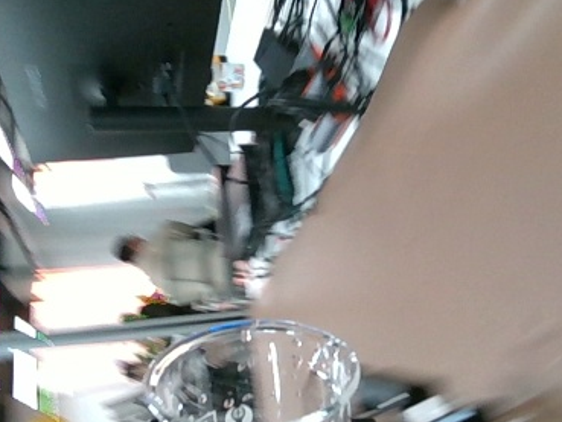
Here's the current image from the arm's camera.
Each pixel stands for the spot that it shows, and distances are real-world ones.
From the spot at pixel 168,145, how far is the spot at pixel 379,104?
24.5 inches.
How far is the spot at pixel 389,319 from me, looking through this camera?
25.4 inches.
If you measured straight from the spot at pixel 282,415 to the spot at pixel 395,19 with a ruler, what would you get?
20.8 inches.
